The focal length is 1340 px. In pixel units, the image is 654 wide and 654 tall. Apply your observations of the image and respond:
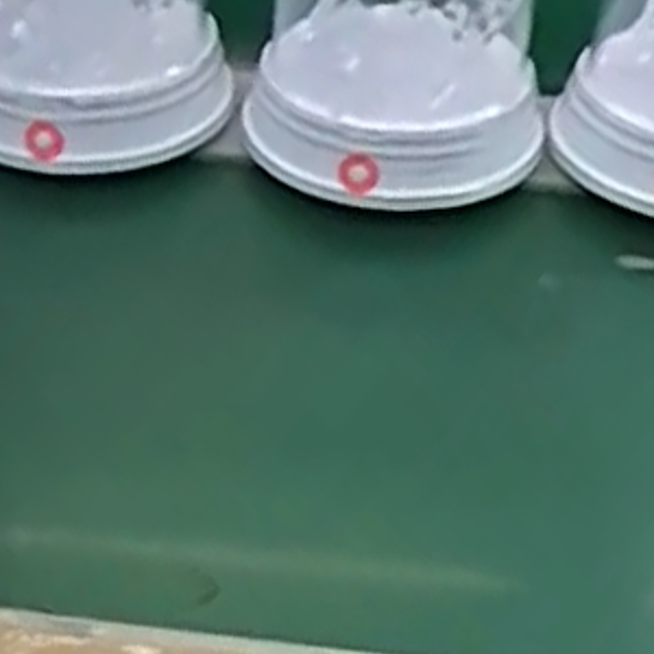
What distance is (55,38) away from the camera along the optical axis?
0.67 metres

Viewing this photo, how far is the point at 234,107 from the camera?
70.3cm

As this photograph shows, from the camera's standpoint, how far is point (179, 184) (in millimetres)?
696

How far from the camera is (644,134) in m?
0.66

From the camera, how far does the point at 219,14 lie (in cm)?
68.7

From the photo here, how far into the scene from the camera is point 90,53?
0.68 metres

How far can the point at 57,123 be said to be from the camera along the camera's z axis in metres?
0.65

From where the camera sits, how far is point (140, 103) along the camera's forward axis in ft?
2.19
